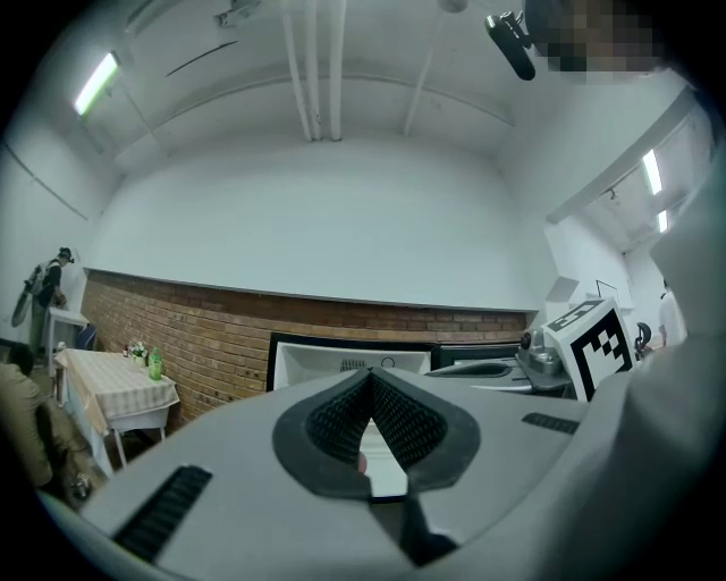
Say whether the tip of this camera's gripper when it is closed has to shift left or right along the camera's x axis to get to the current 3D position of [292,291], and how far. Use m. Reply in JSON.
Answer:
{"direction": "left", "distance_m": 0.386}

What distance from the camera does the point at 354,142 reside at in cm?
120.8

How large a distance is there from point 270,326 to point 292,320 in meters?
0.135

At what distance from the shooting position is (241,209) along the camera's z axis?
3.134 ft

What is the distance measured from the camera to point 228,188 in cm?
99.7

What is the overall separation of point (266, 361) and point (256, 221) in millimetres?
851

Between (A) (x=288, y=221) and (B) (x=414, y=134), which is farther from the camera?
(B) (x=414, y=134)

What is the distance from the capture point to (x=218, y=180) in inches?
39.97

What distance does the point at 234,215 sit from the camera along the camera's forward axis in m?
0.941

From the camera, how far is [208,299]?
903 millimetres

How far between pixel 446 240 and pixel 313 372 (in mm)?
1033

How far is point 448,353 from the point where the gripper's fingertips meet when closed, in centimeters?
30.7

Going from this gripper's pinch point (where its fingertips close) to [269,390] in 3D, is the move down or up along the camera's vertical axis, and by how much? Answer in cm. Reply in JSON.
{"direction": "down", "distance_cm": 20.1}

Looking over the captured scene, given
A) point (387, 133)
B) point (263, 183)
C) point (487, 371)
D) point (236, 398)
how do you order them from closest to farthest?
point (487, 371)
point (236, 398)
point (263, 183)
point (387, 133)

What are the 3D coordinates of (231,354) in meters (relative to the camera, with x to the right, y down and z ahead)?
(-0.789, 0.392, 0.833)

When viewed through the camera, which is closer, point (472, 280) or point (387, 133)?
point (472, 280)

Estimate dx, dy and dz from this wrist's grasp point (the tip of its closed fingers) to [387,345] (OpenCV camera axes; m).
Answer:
(0.048, 0.084, 0.292)

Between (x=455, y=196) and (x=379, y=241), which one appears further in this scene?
(x=455, y=196)

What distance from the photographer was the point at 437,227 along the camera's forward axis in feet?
3.362

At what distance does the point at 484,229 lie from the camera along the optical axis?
1.068 m

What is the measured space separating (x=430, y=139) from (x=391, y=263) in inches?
60.23

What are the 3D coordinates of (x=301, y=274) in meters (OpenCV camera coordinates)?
(-0.337, -0.080, 0.879)

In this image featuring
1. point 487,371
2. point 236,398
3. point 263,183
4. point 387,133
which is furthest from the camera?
point 387,133

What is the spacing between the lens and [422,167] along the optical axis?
1182mm

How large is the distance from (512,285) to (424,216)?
782mm

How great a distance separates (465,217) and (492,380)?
4.243ft

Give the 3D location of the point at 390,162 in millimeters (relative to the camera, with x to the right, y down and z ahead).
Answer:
(207, -995, 1160)
